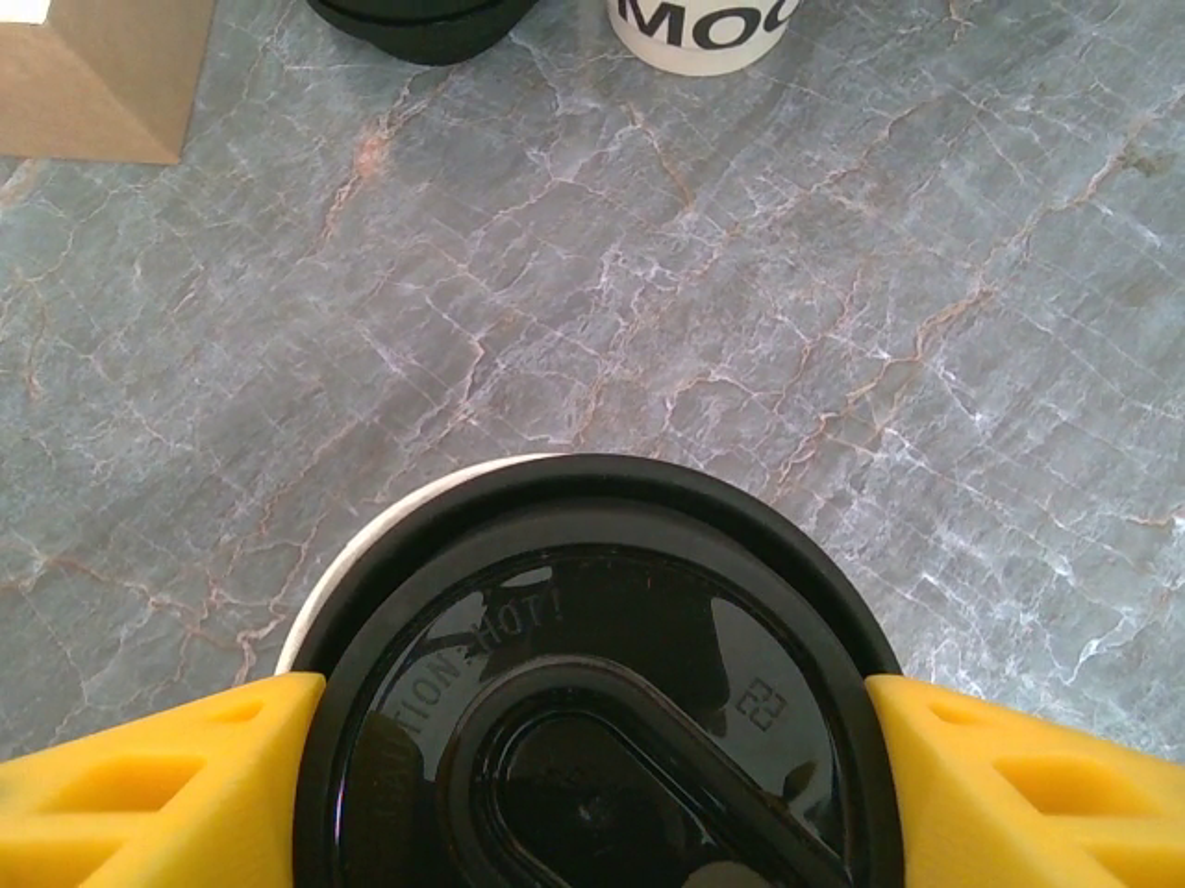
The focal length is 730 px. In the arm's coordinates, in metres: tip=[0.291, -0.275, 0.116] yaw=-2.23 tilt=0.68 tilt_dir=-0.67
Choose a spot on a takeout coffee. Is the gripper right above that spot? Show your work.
Takeout coffee: at (593, 648)
Where the gripper would land: (592, 715)
Offset right in the image ~ 0.000 m
Offset up in the image ~ 0.009 m
Image right, in the arm's axes = (cos(yaw), sin(yaw)) = (cos(-2.23), sin(-2.23)) = (-0.612, -0.790)
Image up, in the arm's axes = (-sin(yaw), cos(yaw)) = (0.790, -0.612)
Move = offset right * image right + offset up * image up = 0.000 * (-0.612, -0.790) + 0.009 * (0.790, -0.612) = (0.007, -0.006) m
Goal = tip + move = (0.291, -0.275) + (0.007, -0.006) = (0.298, -0.281) m
Length of the move = sqrt(0.007**2 + (-0.006)**2) = 0.009 m
Lined up (within 0.02 m)? 0.009 < 0.02, so yes
